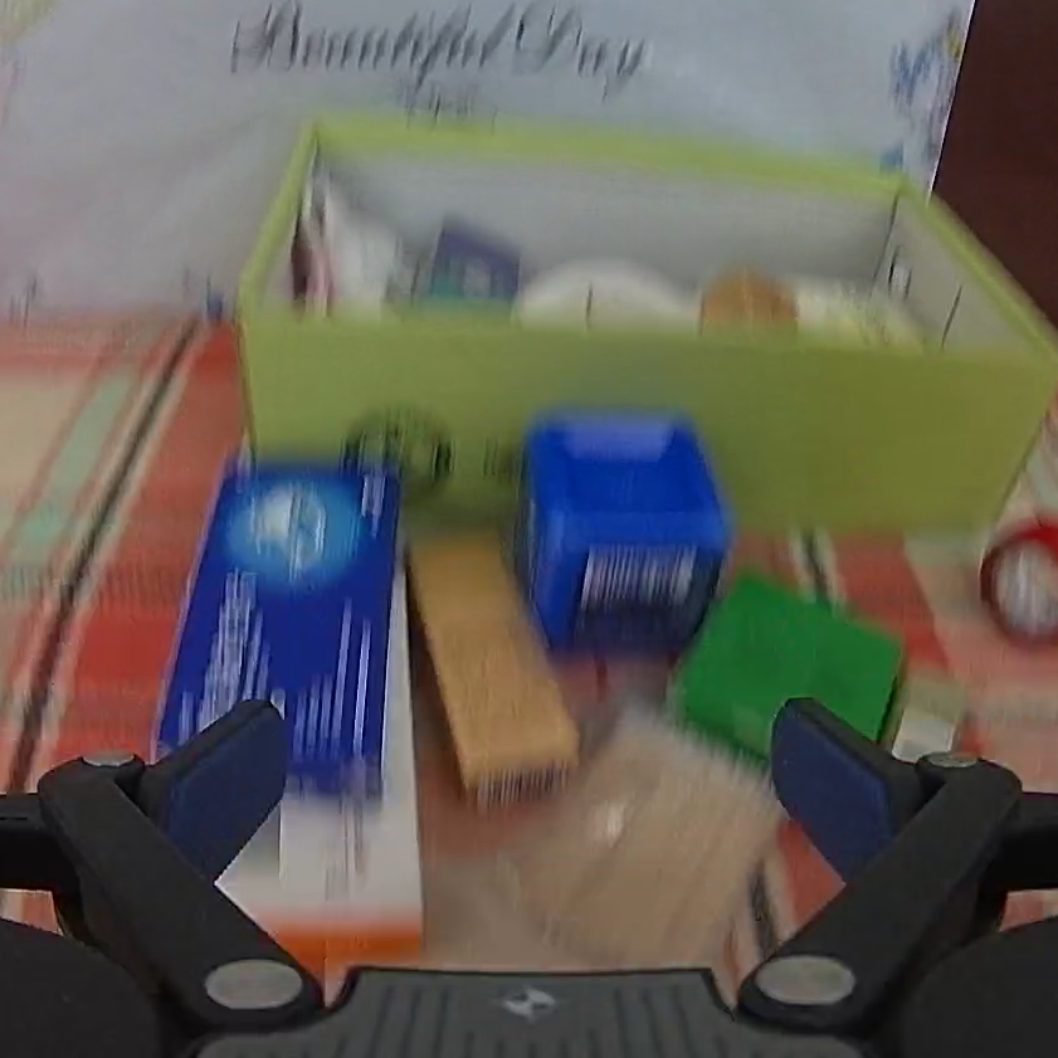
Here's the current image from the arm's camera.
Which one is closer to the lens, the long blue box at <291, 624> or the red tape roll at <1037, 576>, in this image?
the long blue box

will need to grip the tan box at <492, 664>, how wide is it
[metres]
0.033 metres

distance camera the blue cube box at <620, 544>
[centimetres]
25.4 centimetres

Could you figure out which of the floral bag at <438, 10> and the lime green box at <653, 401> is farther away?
the floral bag

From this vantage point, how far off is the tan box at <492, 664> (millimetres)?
257 millimetres

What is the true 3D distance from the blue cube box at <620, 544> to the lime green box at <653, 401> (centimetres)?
5.7 centimetres

